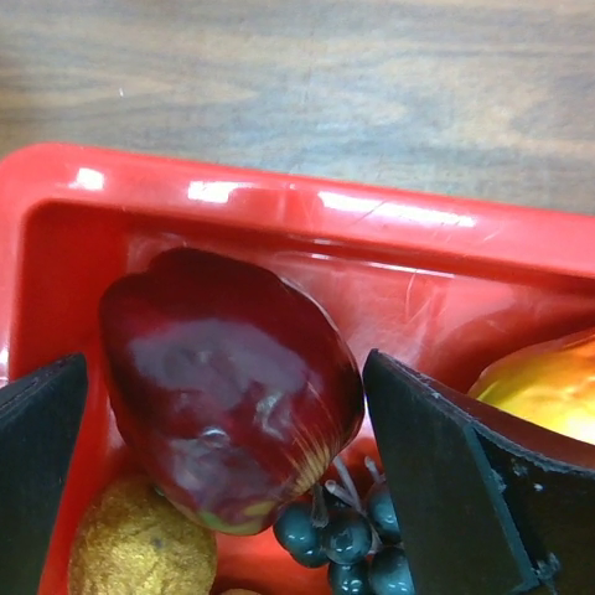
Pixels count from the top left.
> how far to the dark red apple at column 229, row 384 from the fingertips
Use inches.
1.1 inches
